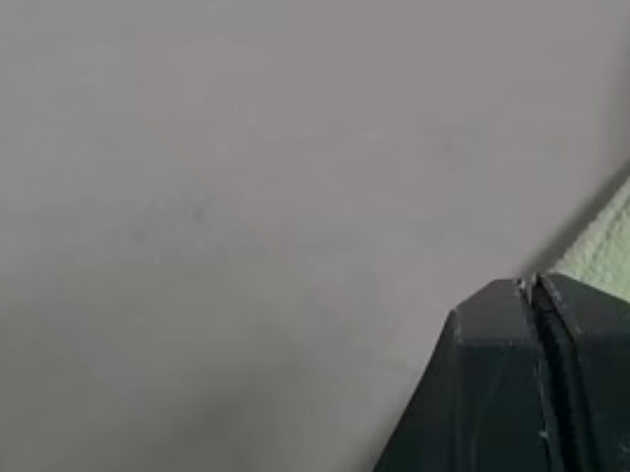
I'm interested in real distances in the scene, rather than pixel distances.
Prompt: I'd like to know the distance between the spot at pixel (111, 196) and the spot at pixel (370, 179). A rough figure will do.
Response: 5 cm

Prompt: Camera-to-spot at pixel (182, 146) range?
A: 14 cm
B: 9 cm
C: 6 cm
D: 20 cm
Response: D: 20 cm

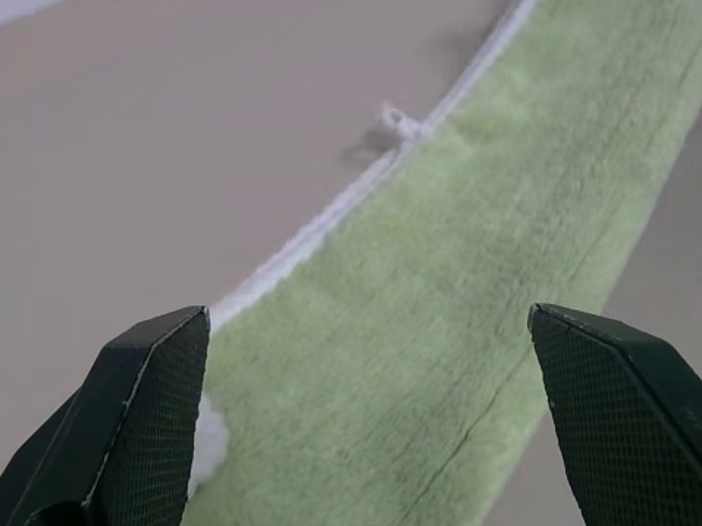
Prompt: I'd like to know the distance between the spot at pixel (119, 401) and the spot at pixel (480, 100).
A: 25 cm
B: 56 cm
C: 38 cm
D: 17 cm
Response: A: 25 cm

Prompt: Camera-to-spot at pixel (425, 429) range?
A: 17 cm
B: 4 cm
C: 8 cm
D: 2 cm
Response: A: 17 cm

